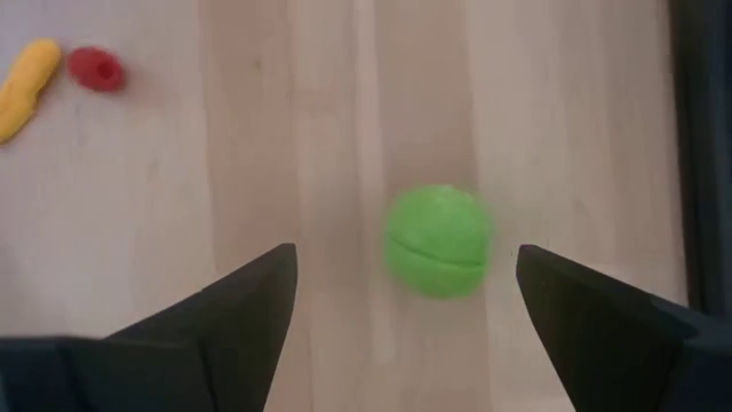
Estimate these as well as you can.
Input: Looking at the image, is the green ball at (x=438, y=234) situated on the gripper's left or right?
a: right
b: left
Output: a
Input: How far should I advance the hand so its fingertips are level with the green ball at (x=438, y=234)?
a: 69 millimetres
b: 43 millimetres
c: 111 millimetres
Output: b
